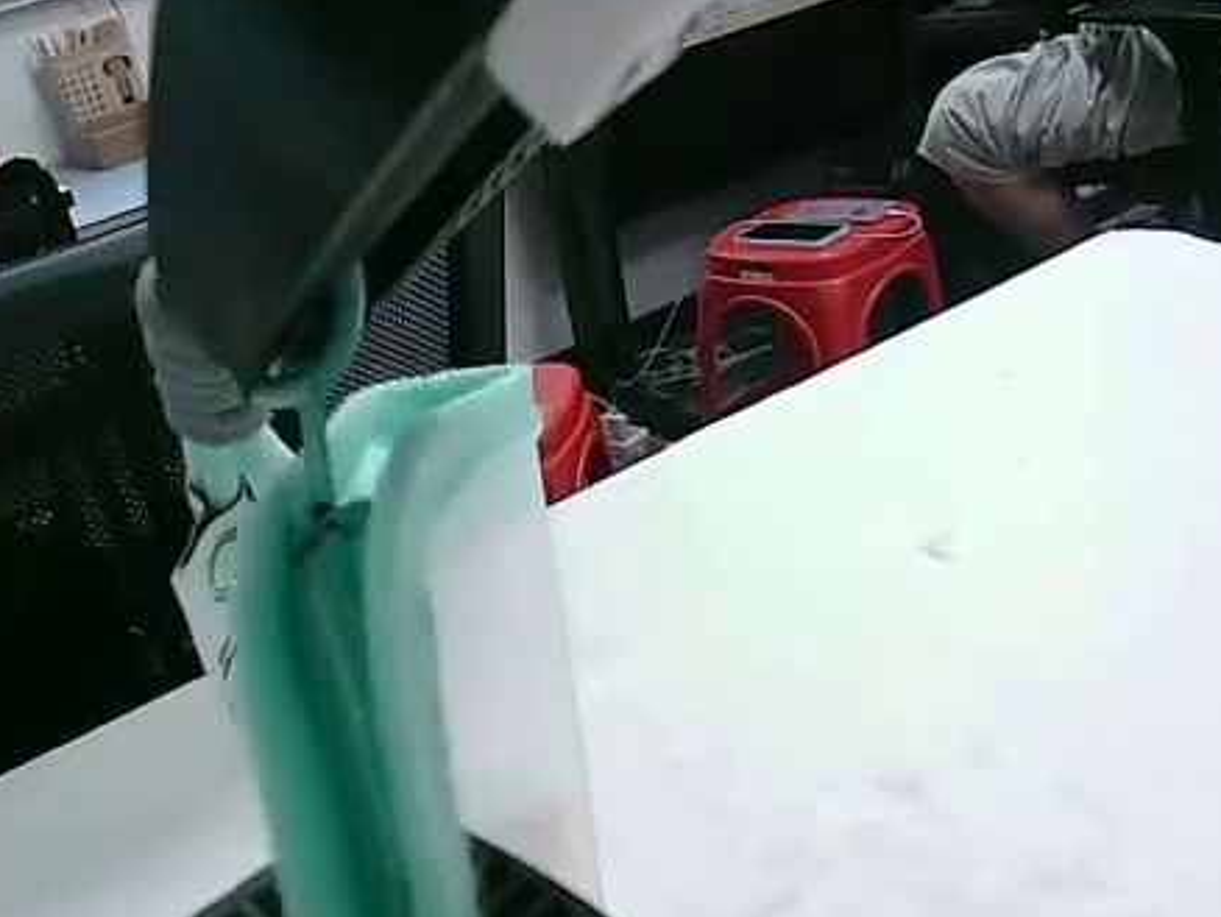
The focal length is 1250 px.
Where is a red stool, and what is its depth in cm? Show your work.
Position in the image: (829, 263)
Opposite edges: (698, 334), (923, 228)
Size in the image = √((923 - 698)² + (334 - 228)²) = 249 px
Actual size ≈ 30.6 cm
Depth = focal length · actual size / size in the image = 1250 · 30.6 / 249 = 153.6 cm
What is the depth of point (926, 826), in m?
0.367
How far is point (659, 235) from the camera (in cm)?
205.0
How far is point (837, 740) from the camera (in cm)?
40.7
